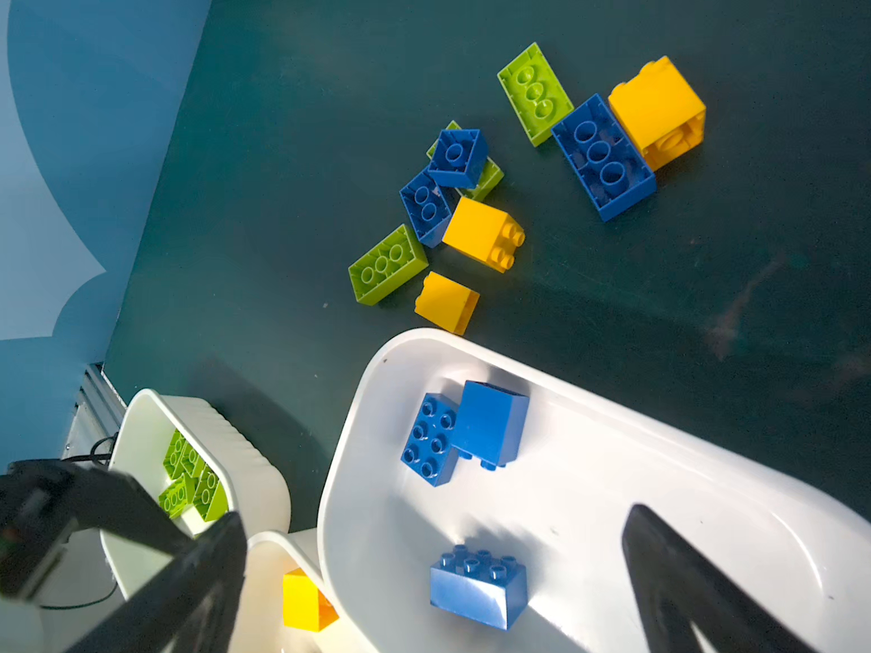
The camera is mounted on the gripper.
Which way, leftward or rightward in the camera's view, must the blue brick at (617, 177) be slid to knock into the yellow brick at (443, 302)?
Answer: Leftward
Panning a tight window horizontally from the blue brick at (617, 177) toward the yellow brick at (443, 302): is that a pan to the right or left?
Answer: Left
